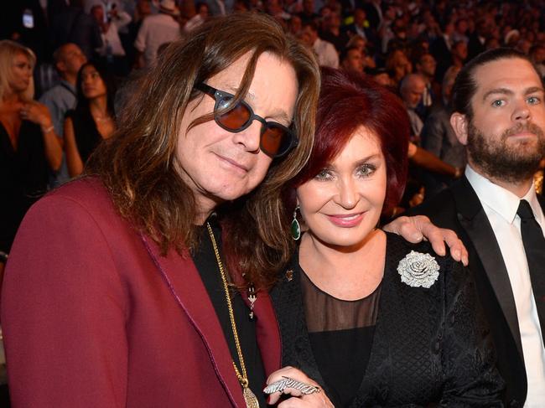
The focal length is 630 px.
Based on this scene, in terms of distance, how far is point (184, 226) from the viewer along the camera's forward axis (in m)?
1.71

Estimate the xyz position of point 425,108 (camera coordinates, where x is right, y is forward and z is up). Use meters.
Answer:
(2.08, 8.58, 1.30)

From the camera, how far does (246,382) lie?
75.9 inches

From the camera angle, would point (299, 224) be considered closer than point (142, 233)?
No

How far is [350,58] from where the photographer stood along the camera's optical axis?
832 cm

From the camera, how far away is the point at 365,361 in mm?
2236

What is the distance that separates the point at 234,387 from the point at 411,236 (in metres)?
1.09

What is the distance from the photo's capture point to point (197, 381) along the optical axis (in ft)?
5.21

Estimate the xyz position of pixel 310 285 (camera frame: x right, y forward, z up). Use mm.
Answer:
(145, 2404, -309)

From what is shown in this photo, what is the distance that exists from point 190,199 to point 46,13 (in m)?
8.24

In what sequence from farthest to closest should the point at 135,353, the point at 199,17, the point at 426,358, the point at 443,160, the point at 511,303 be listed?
the point at 199,17 > the point at 443,160 > the point at 511,303 > the point at 426,358 > the point at 135,353

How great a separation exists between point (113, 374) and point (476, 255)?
1.80m

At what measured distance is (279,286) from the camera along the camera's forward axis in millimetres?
2367

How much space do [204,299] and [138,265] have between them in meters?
0.21

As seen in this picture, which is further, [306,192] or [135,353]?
[306,192]

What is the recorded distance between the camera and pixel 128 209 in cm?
156

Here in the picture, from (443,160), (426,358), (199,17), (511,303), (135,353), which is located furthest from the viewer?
(199,17)

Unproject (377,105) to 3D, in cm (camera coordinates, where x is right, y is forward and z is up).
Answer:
(39, 232, 36)

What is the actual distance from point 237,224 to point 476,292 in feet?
3.15

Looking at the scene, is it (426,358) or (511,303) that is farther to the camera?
(511,303)

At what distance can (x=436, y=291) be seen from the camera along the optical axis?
231 cm

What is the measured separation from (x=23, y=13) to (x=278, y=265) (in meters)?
6.95

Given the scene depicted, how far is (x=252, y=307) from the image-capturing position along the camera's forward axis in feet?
6.82
